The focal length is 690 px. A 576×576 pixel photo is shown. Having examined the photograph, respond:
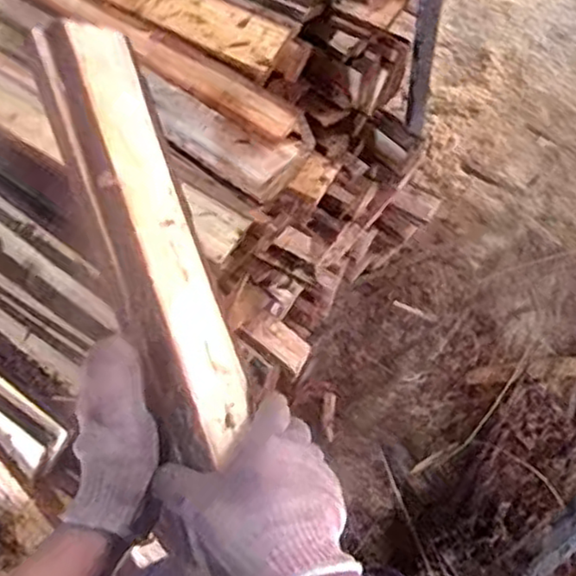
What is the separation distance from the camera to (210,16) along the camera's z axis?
900mm

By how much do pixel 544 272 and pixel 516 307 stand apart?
11.6cm

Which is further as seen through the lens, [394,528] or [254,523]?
[394,528]

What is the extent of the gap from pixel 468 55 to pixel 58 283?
1.35m

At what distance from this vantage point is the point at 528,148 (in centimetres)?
165.3

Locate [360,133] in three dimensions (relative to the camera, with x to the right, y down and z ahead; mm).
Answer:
(124, -264, 1171)

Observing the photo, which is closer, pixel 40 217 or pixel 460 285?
pixel 40 217

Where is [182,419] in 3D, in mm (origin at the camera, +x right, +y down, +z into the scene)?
(-78, 97, 529)

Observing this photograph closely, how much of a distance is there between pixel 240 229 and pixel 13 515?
17.04 inches

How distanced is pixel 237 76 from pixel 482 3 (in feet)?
4.00

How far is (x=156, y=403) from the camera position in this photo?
534 millimetres

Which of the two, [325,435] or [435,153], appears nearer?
[325,435]

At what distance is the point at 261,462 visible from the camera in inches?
19.44

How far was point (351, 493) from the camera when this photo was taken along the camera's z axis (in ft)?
4.73

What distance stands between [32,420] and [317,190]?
45.3 cm

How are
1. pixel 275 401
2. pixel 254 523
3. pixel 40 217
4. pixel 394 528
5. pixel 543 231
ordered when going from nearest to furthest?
pixel 254 523
pixel 275 401
pixel 40 217
pixel 394 528
pixel 543 231

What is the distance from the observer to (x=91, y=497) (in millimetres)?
507

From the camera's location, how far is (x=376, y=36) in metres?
1.00

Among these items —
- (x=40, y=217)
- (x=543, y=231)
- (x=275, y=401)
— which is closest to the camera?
(x=275, y=401)

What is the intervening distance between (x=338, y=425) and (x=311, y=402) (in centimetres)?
7.4

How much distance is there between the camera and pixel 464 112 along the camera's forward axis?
1.69m

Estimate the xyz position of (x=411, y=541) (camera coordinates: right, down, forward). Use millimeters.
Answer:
(247, 504, 1400)

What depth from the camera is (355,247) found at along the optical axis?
1.31 metres
